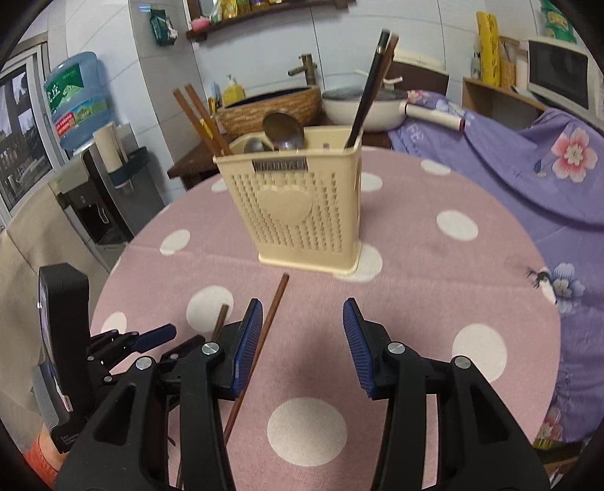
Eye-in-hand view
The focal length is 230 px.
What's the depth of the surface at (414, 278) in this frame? 25.0 centimeters
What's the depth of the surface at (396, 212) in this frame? 34.2 centimeters
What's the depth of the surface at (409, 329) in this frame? 20.7 centimeters
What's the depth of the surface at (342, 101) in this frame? 56.1 centimeters
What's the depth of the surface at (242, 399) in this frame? 18.1 centimeters
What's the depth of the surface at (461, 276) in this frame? 23.4 centimeters
